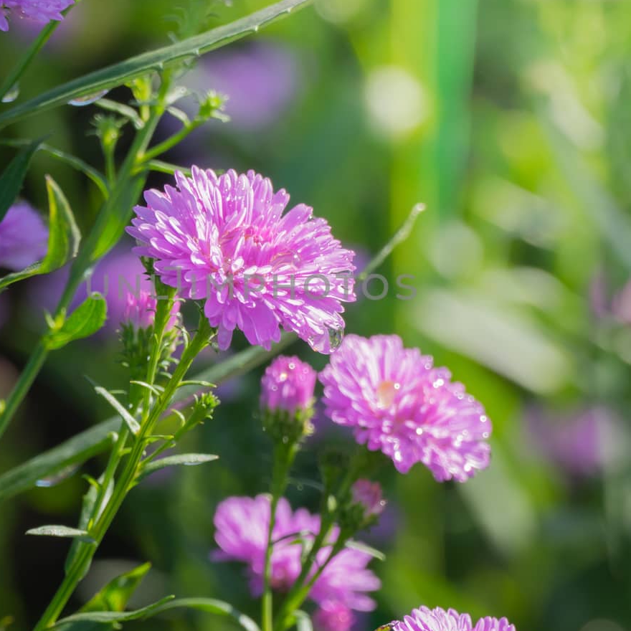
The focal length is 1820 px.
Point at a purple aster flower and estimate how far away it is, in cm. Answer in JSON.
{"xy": [247, 257], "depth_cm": 35.7}
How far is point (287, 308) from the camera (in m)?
0.35
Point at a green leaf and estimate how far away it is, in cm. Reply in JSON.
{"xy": [206, 40], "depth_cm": 37.4}
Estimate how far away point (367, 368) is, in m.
0.42
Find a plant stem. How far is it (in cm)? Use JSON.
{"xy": [79, 269], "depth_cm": 42.1}
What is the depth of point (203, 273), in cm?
35.1
